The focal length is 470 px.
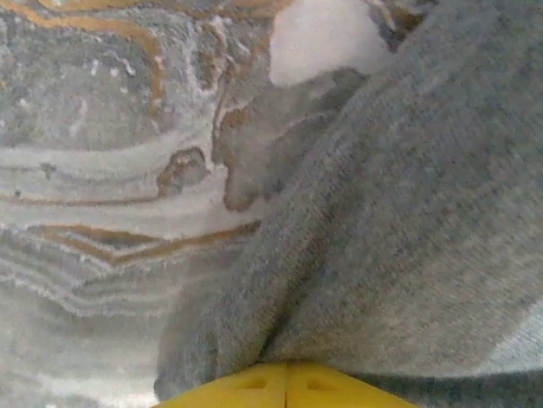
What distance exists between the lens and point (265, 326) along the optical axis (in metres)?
0.083

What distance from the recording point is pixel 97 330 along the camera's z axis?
0.088 m

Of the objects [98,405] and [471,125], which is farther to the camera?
[98,405]

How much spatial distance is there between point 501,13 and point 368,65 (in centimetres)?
2.2

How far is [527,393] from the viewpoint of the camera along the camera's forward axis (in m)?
0.099

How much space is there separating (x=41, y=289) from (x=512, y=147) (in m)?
0.084

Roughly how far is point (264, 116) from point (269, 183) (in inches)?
0.48

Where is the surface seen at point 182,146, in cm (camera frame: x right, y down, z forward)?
(-1.5, -1.0, 8.0)

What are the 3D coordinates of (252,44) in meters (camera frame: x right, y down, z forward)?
(-0.003, -0.026, 0.076)

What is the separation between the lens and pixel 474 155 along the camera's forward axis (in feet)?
0.242

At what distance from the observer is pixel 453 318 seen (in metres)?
0.082

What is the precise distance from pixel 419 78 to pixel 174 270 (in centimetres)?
5.5

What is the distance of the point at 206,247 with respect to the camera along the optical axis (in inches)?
3.40

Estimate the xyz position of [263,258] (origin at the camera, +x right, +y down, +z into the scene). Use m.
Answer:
(-0.001, 0.010, 0.082)

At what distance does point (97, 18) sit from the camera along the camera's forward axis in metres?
0.072

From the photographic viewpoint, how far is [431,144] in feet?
0.247

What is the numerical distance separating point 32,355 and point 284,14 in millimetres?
78

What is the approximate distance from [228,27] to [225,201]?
0.029m

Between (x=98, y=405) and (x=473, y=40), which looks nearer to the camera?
(x=473, y=40)

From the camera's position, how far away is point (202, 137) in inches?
3.14
